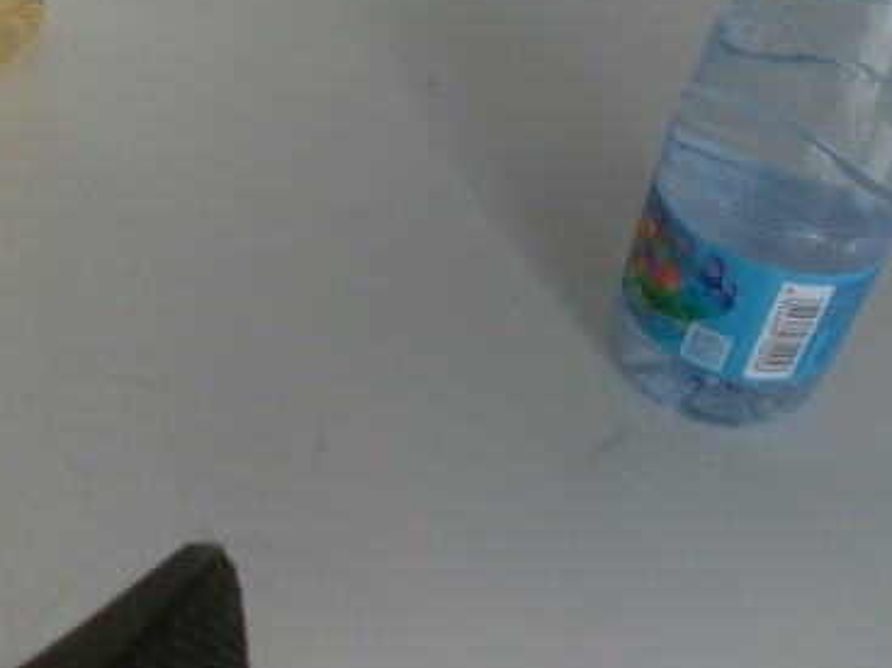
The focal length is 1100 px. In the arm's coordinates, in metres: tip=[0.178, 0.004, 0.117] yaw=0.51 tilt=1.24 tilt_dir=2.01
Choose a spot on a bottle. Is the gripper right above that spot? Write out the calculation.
Bottle: pixel (808, 122)
Where the gripper would land: below the picture
Error right in the picture ≈ 0.061 m
Error up in the picture ≈ 0.153 m
Picture right, in the arm's axes = (cos(yaw), sin(yaw)) = (cos(0.51), sin(0.51)) = (0.873, 0.488)
Picture up, in the arm's axes = (-sin(yaw), cos(yaw)) = (-0.488, 0.873)
Move = error right · picture right + error up · picture up = 0.061 · (0.873, 0.488) + 0.153 · (-0.488, 0.873) = (-0.021, 0.163) m
Goal = tip + move = (0.178, 0.004) + (-0.021, 0.163) = (0.157, 0.167) m
Length of the move = √((-0.021)² + 0.163²) = 0.164 m
Lined up (within 0.02 m)? 0.164 ≥ 0.02, so no
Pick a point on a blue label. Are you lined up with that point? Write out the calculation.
Blue label: pixel (749, 316)
Where the gripper would land: below the picture
Error right in the picture ≈ 0.063 m
Error up in the picture ≈ 0.141 m
Picture right, in the arm's axes = (cos(yaw), sin(yaw)) = (cos(0.51), sin(0.51)) = (0.873, 0.488)
Picture up, in the arm's axes = (-sin(yaw), cos(yaw)) = (-0.488, 0.873)
Move = error right · picture right + error up · picture up = 0.063 · (0.873, 0.488) + 0.141 · (-0.488, 0.873) = (-0.014, 0.154) m
Goal = tip + move = (0.178, 0.004) + (-0.014, 0.154) = (0.164, 0.158) m
Length of the move = √((-0.014)² + 0.154²) = 0.155 m
Lined up (within 0.02 m)? 0.155 ≥ 0.02, so no
